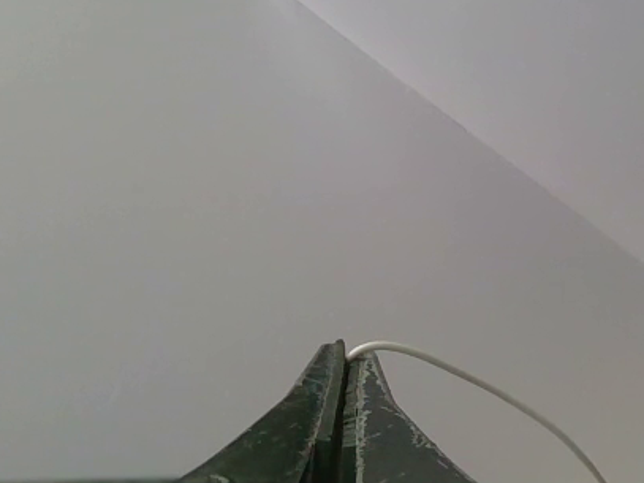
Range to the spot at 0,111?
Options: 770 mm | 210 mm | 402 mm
770 mm
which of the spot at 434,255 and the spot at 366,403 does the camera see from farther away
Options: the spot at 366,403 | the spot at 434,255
the spot at 434,255
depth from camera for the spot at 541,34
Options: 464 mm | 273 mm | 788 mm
788 mm
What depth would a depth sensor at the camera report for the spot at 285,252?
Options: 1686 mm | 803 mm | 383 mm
803 mm
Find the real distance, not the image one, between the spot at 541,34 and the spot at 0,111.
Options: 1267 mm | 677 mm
677 mm
